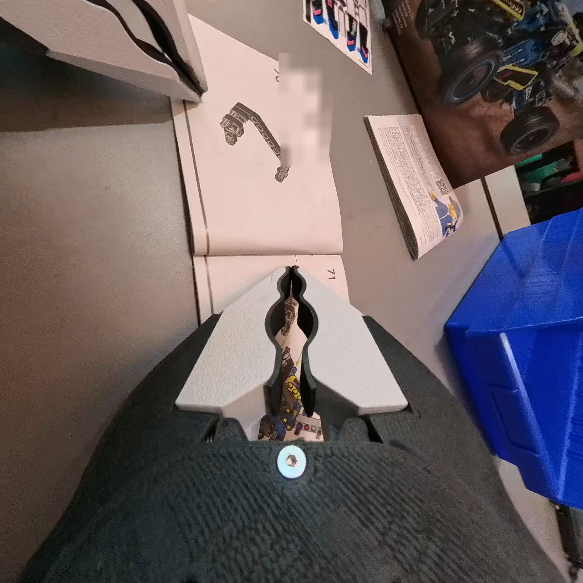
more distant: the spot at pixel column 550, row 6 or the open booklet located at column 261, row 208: The spot at pixel column 550, row 6.
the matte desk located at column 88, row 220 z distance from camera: 0.10 meters.
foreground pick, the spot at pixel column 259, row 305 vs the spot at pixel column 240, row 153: The spot at pixel column 259, row 305.
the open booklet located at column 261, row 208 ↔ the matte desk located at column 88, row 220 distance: 0.08 meters.
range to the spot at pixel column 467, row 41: 0.22 meters.
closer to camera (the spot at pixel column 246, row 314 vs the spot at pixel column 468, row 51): The spot at pixel column 246, row 314.
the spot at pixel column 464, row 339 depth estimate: 0.24 meters.
